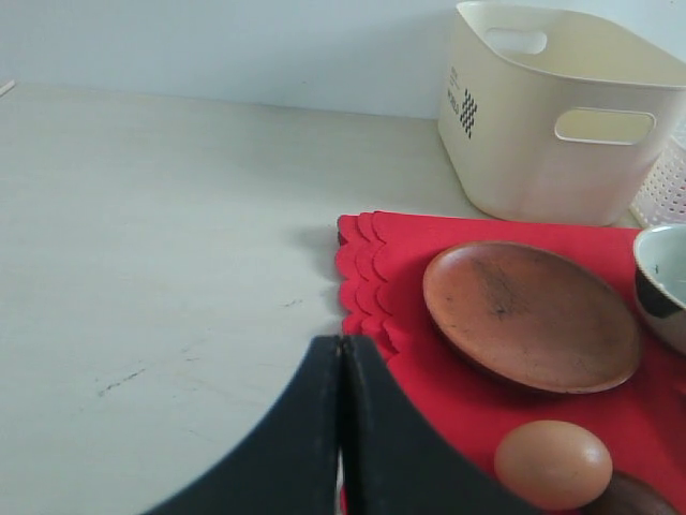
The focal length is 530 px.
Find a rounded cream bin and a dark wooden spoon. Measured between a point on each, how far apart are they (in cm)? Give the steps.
Rounded cream bin: at (563, 106), depth ~ 40.8 cm
Dark wooden spoon: at (627, 496), depth ~ 24.9 cm
Difference in the image plane ~ 22.3 cm
Depth difference = 40.8 - 24.9 = 15.9 cm
Straight-line distance = sqrt(difference in the image plane**2 + depth difference**2) = sqrt(22.3**2 + 15.9**2) = 27.4 cm
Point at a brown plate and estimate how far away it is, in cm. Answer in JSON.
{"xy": [527, 313], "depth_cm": 37.4}
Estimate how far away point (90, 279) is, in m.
0.379
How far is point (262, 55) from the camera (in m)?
0.619
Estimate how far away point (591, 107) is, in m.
0.407
